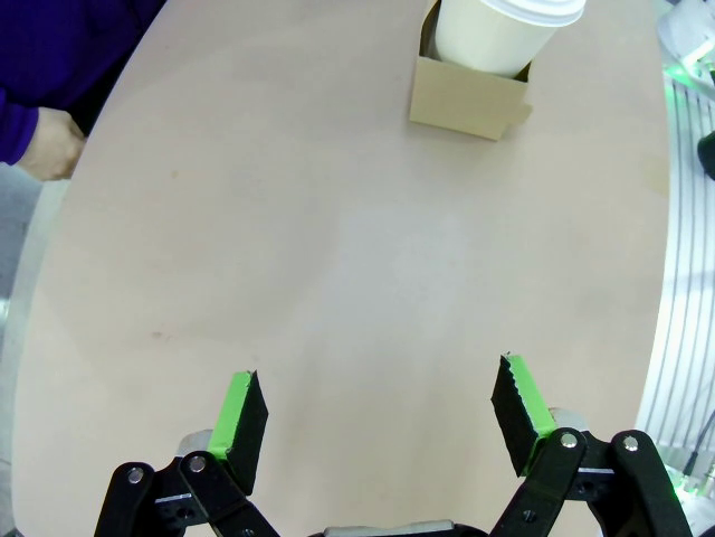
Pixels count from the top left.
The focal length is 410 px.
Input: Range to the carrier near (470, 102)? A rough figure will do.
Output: The carrier near (470, 102) sits about 29 centimetres away.
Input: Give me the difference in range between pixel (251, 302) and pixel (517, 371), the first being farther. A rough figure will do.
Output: Pixel (251, 302) is farther by 20 centimetres.
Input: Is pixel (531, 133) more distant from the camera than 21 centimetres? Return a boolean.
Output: True
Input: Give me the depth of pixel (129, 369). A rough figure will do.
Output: Its depth is about 32 centimetres.
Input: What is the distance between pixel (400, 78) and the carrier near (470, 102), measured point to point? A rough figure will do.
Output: My estimate is 9 centimetres.
